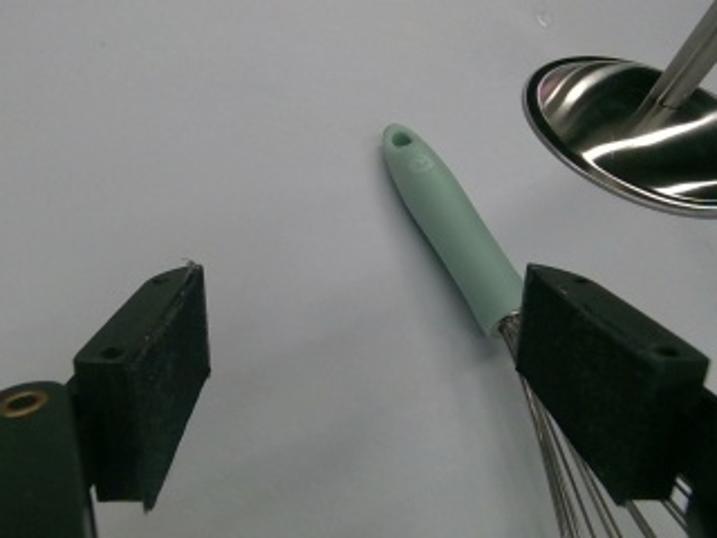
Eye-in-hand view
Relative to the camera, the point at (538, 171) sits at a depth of 271 mm.
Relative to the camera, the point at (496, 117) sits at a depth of 295 mm.
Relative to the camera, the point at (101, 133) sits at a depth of 239 mm.
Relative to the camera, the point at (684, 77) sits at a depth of 278 mm.
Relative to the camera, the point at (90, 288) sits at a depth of 187 mm.
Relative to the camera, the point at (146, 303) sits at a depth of 81 mm.
